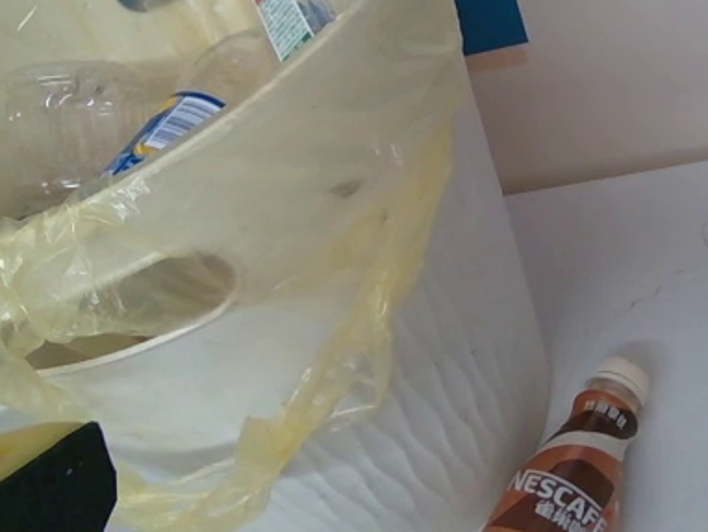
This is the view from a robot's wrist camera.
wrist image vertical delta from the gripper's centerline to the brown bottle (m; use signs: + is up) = -0.208
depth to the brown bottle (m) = 0.330
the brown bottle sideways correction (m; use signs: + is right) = +0.041
